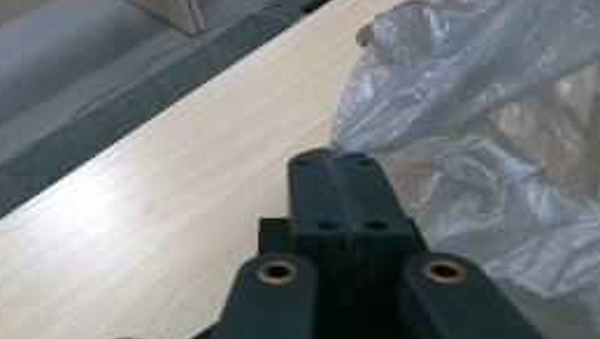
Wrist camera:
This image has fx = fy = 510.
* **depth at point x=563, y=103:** 0.15 m
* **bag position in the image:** x=522, y=42
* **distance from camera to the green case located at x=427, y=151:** green case not found
